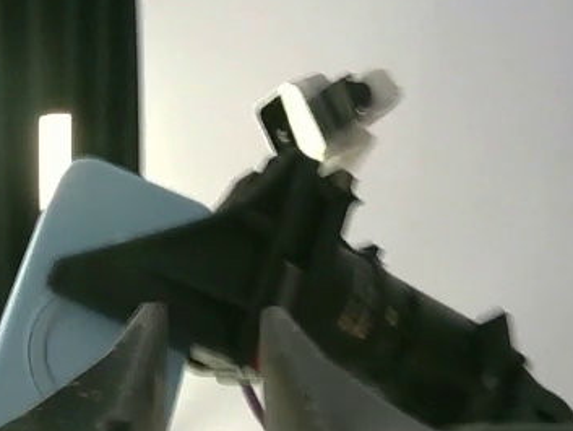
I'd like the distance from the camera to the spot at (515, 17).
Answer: Approx. 0.629 m
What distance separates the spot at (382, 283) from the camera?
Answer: Approx. 0.294 m
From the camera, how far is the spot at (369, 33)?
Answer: Approx. 0.703 m
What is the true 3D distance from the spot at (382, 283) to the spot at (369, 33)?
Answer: Approx. 0.469 m
